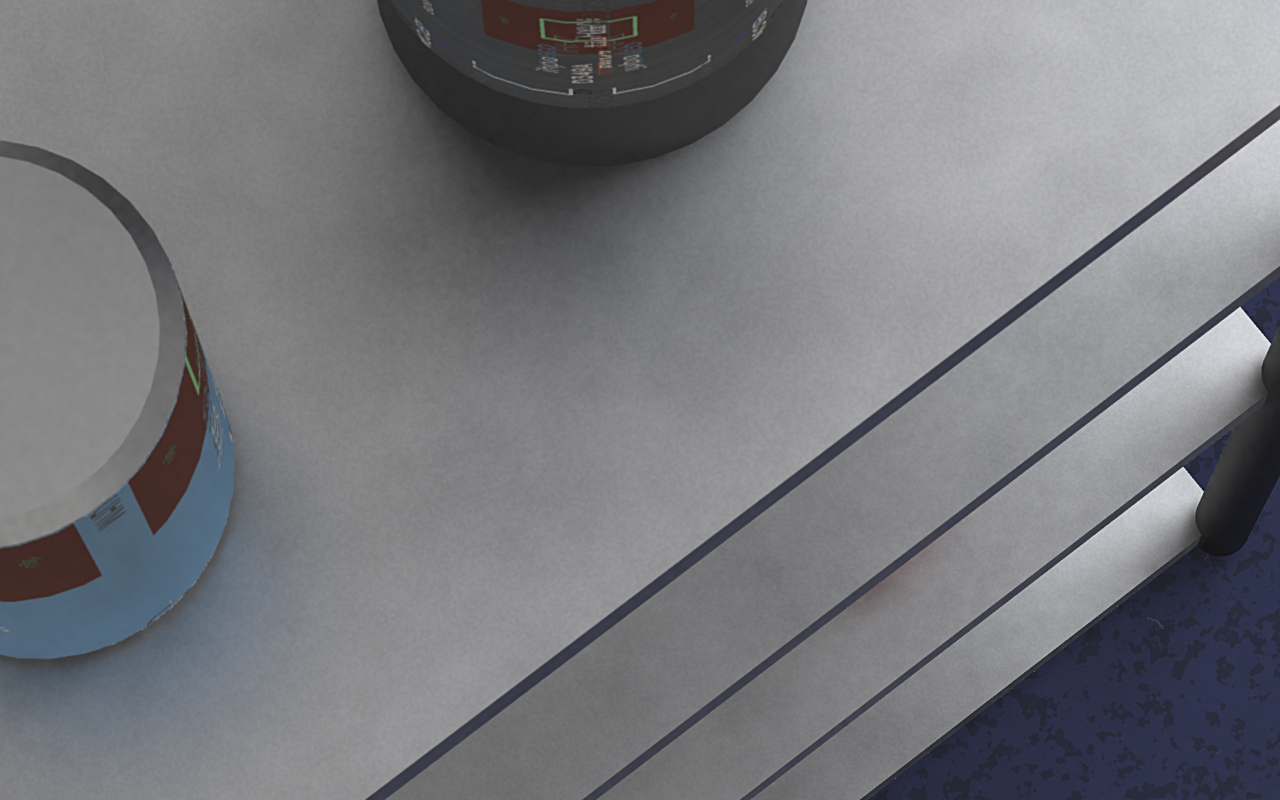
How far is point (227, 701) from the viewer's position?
3.240ft

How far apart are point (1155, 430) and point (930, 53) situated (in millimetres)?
375

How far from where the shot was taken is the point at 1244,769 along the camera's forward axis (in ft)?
5.094

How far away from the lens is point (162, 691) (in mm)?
988

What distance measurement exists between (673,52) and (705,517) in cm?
9.9

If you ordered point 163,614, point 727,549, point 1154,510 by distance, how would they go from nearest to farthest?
point 163,614 < point 727,549 < point 1154,510

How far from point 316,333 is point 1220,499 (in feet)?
1.815

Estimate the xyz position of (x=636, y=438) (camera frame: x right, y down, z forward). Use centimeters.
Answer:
(-0.1, 0.8, 99.9)

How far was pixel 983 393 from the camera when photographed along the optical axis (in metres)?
1.189

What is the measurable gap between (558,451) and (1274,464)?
0.489 metres

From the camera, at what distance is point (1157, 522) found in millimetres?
1556

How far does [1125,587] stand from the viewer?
155.1 cm

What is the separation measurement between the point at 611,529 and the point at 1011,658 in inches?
22.30

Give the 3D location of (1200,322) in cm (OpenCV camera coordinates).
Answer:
(13.0, -1.8, 119.3)

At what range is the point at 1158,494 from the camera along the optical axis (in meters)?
1.558

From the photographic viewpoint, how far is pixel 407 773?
99.0cm

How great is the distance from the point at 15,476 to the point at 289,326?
0.423ft

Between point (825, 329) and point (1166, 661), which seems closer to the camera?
point (825, 329)

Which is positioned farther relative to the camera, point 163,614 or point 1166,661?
point 1166,661

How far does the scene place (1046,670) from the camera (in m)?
1.560

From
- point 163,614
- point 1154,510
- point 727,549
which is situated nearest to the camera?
point 163,614

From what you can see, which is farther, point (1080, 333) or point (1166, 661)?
point (1166, 661)

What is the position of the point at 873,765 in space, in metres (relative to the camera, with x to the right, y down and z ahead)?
(0.070, 0.110, 1.539)
